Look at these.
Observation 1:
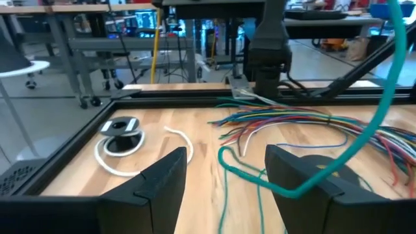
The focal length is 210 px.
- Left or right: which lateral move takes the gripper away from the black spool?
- Right.
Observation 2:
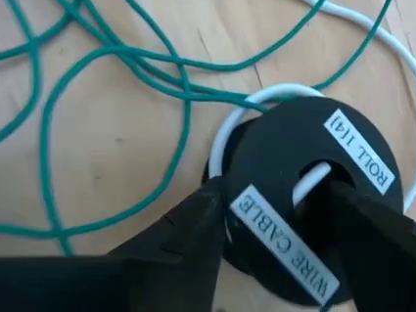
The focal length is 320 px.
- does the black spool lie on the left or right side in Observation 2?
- Right.
